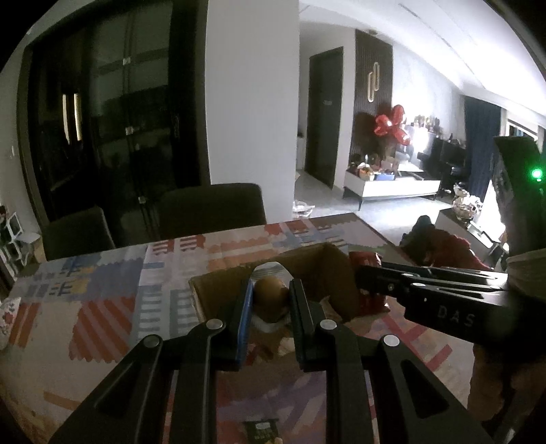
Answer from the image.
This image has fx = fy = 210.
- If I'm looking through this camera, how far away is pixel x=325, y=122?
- Its depth is about 283.4 centimeters.
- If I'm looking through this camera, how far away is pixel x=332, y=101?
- Its depth is about 250.6 centimeters.
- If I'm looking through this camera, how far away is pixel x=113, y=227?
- Its depth is about 133.8 centimeters.
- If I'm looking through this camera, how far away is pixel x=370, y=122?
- Its depth is about 218.3 centimeters.
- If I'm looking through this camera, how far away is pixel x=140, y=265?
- Its depth is about 49.8 centimeters.
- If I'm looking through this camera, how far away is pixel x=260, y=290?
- Its depth is about 11.5 centimeters.
